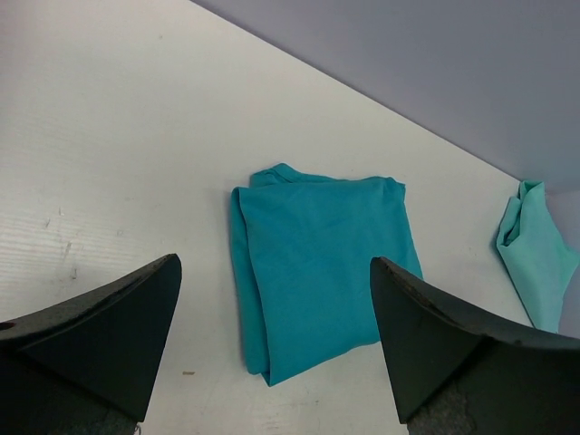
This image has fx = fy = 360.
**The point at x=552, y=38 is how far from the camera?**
The point at x=552, y=38 sits about 34.8 centimetres away.

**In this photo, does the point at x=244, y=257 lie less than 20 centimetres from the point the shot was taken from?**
nope

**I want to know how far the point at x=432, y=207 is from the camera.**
Somewhere near 52.8 centimetres.

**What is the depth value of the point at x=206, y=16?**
Around 36.1 centimetres.

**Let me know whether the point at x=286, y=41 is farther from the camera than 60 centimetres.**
nope

